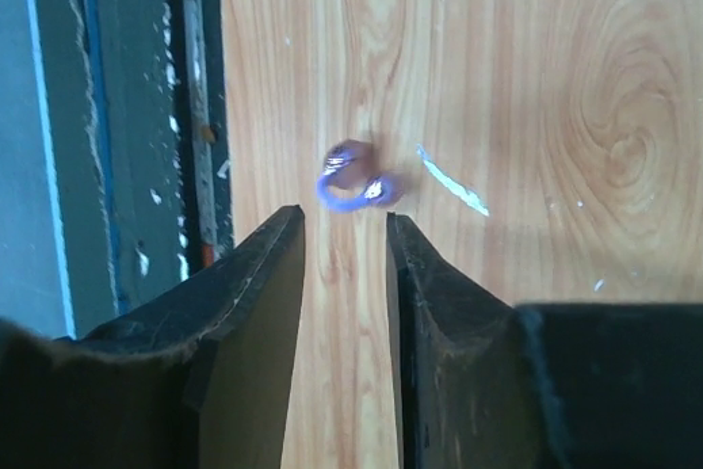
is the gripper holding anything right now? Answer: no, its fingers are open with nothing held between them.
State the distance between the gripper fingertips and the point at x=352, y=182. (in inches) Answer: 2.7
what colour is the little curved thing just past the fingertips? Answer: purple, with shiny ends
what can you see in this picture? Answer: a small purple c-shaped thing and a pale streak on a wood-grain surface, a scuffed dark green edge on the left, and two dark gripper fingers.
